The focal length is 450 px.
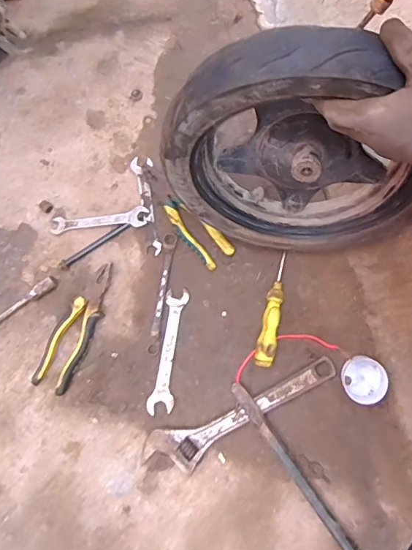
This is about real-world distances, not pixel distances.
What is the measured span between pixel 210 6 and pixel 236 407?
65.7cm

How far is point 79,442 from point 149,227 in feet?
1.053

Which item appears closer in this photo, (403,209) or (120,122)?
(403,209)

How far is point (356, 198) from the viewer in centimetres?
60.1

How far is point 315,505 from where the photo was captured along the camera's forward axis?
2.060 feet

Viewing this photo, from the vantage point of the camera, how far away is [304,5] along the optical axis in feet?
2.237

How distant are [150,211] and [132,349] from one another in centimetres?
21.0

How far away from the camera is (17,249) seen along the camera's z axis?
738mm

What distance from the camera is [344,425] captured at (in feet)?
2.136

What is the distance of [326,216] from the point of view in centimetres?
62.3

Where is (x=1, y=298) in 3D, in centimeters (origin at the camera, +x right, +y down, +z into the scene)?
(-30.3, 2.9, 73.0)

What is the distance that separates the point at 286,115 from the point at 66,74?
1.484 feet

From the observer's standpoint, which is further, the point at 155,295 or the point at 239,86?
the point at 155,295

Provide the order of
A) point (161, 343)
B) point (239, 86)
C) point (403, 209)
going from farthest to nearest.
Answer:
point (161, 343), point (403, 209), point (239, 86)

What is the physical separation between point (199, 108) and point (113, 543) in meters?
0.586

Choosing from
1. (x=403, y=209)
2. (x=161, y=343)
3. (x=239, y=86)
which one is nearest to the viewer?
(x=239, y=86)

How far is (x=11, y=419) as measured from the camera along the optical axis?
2.339 ft

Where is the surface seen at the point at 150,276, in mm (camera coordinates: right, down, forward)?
(-83, -2, 712)

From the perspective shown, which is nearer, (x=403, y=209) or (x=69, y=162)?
(x=403, y=209)

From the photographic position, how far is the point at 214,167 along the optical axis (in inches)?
22.78

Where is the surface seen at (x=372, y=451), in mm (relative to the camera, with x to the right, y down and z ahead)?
(232, 239, 639)

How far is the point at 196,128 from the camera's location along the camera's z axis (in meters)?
0.447

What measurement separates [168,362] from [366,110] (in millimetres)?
463
